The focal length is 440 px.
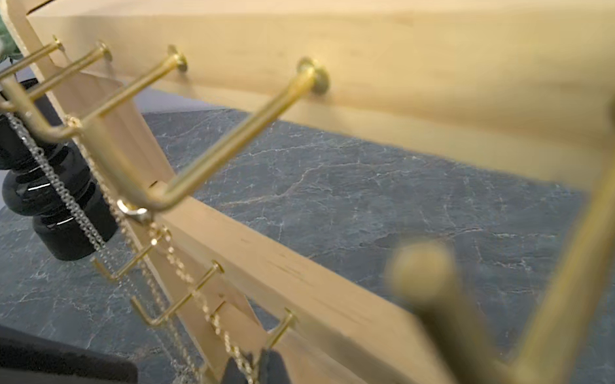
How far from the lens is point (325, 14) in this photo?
0.064 m

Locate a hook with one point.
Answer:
[230, 150]

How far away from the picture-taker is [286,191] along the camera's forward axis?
48.0 cm

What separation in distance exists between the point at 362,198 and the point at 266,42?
1.226 feet

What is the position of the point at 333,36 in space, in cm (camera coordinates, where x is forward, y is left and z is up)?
(6.6, -0.4, 2.2)

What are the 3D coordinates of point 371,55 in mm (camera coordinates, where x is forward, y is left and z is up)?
(63, -9, 19)

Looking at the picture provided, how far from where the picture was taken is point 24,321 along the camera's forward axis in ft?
1.441

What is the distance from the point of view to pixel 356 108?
0.070 meters

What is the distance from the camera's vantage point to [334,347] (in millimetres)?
141

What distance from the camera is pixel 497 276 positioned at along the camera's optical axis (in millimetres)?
350

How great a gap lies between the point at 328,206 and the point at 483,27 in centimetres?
39.7

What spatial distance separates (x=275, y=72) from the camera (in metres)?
0.079

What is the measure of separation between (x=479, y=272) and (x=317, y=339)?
0.241 meters

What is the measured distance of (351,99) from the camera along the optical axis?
0.070m

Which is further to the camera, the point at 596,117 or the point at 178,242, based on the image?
the point at 178,242

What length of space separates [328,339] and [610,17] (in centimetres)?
11.4

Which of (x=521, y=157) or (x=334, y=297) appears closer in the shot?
(x=521, y=157)

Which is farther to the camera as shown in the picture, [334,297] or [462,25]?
[334,297]
